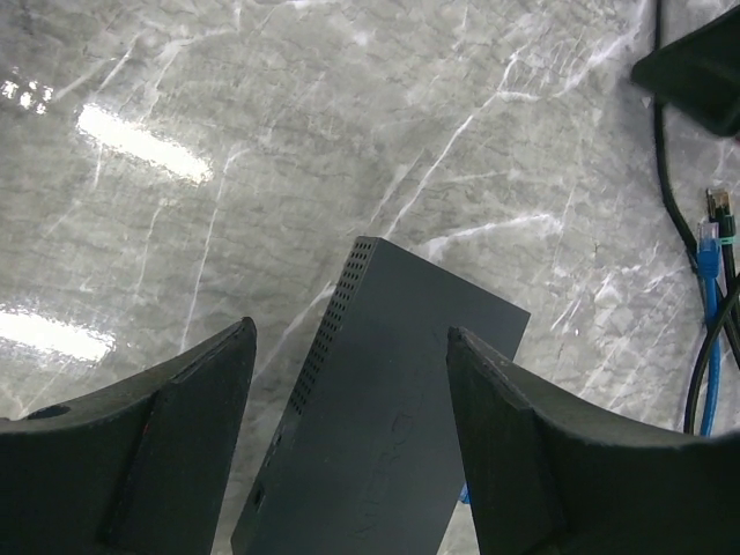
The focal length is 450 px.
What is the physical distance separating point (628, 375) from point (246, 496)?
0.263m

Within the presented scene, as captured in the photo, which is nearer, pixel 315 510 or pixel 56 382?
pixel 56 382

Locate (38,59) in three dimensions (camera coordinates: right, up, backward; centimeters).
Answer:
(-12.2, 8.2, -16.6)

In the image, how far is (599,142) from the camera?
28.2cm

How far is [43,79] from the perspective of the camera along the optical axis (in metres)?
0.167

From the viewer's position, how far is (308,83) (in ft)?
0.677

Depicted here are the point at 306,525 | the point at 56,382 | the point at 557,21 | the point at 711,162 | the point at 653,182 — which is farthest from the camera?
the point at 711,162

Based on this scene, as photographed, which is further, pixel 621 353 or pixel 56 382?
pixel 621 353

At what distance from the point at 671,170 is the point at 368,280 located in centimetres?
25.0

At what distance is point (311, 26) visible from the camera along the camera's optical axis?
20.5 cm

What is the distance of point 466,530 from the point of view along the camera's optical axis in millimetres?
271

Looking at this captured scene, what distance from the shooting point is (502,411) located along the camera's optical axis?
0.090 metres

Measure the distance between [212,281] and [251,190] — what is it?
0.144 ft

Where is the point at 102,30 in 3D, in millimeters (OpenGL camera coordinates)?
(-103, 97, -173)

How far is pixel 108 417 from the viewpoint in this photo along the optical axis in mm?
71

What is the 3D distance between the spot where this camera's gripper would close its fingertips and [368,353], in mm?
59

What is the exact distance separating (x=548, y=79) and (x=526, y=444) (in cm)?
24.7

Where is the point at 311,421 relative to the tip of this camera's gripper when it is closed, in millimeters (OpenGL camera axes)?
(-19, -44, -49)

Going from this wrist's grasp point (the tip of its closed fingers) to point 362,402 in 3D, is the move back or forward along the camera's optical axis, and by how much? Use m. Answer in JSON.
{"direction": "forward", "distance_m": 0.058}

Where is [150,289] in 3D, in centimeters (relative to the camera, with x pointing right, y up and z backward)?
(-9.1, -0.4, -18.9)

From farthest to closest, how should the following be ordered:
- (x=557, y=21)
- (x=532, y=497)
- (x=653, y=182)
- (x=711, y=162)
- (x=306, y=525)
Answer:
(x=711, y=162)
(x=653, y=182)
(x=557, y=21)
(x=306, y=525)
(x=532, y=497)

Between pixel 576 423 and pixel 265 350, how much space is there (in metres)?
0.161

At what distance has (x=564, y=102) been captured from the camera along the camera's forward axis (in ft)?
0.877

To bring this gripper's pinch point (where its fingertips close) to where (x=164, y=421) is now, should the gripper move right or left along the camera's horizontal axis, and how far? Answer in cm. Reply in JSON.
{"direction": "left", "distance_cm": 3.3}

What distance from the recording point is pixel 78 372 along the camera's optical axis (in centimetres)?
18.2

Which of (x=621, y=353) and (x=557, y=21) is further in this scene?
(x=621, y=353)

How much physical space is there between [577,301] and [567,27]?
165 millimetres
